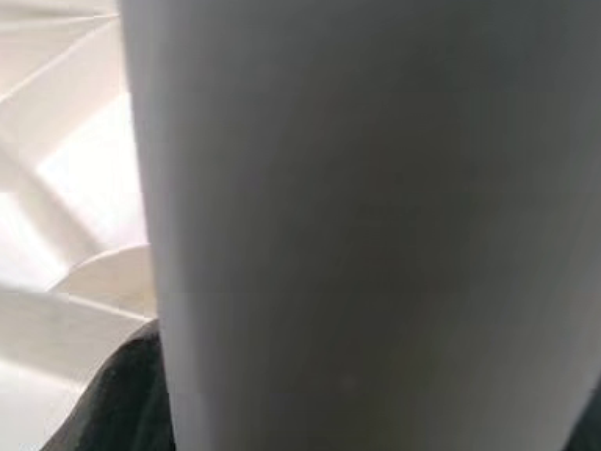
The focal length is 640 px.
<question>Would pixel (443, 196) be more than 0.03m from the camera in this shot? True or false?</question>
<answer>true</answer>
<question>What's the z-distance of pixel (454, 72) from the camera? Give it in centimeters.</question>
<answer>Around 4.8cm.</answer>
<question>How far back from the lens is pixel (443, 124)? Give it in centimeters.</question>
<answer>It's 4.9cm away.</answer>
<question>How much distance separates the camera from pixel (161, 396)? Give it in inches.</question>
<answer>2.5in.</answer>
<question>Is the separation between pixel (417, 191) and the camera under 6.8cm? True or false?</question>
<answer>true</answer>
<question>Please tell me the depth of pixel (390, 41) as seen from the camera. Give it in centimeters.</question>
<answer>Pixel (390, 41) sits about 4.7cm away.</answer>
